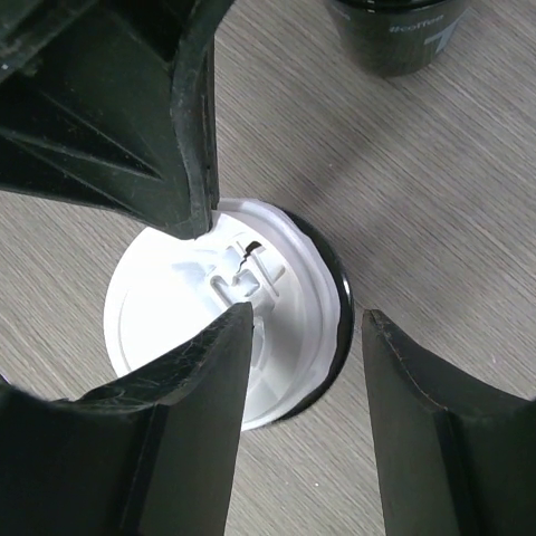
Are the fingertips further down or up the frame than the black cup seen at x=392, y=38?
In the frame, the fingertips appear further down.
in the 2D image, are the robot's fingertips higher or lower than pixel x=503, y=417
In the 2D image, the robot's fingertips appear higher than pixel x=503, y=417.
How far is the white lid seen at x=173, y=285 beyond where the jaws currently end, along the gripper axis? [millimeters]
Looks like 15 millimeters.
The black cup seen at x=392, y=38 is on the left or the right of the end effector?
Hmm, right.
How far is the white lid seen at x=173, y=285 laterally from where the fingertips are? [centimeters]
Approximately 4.8 centimeters left.
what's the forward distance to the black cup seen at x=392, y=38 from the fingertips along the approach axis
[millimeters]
Close to 116 millimeters.
